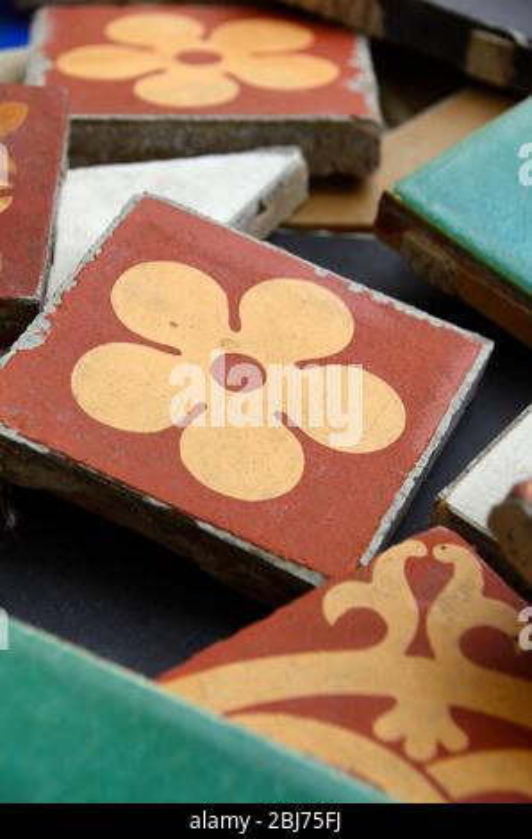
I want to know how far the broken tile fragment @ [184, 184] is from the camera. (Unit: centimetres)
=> About 70.8 centimetres from the camera.
